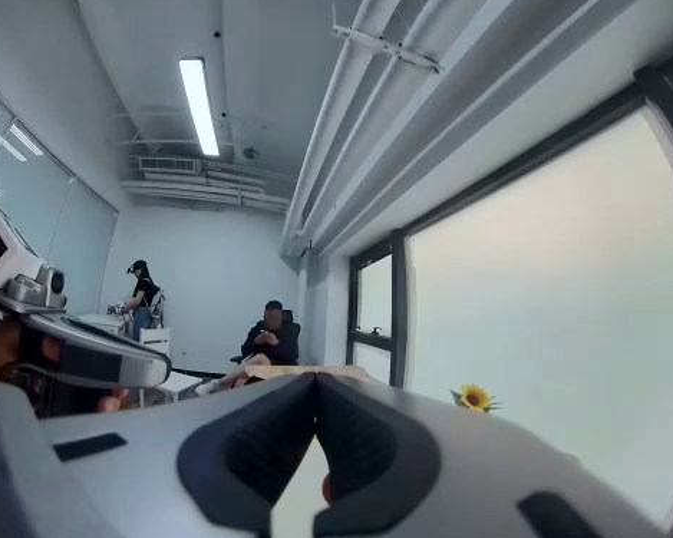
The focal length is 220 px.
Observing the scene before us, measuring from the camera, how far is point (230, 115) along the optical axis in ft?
6.814

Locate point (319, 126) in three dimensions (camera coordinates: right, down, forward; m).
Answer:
(-0.078, -0.726, 0.986)

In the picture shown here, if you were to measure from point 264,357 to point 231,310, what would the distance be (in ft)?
5.158

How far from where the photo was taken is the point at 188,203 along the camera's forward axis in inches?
117.23

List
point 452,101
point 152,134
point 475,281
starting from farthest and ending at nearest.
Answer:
point 152,134, point 475,281, point 452,101

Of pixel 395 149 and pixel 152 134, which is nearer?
pixel 395 149

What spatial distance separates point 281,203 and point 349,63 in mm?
2642

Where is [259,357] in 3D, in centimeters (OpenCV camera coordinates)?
(-63.3, 74.4, 165.9)

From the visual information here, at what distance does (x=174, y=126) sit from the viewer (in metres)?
2.150

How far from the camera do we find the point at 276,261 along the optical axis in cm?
331.2

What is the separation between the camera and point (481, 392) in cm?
49.1

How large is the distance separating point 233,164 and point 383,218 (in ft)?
8.697

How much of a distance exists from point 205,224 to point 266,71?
7.691 feet

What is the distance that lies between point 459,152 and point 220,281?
125.63 inches

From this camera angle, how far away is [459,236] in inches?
47.22

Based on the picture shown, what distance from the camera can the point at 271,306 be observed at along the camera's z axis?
216.8cm

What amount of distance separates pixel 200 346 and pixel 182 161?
8.716 feet

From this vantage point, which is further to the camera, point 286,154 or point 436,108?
point 286,154

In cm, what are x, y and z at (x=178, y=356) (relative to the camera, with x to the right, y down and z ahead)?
(-226.3, 129.4, 256.5)

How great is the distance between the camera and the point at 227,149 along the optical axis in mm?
2641

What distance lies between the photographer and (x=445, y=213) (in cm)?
126.5

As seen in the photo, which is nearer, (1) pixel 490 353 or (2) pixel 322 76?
(1) pixel 490 353

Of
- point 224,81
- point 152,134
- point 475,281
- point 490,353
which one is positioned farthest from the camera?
point 152,134
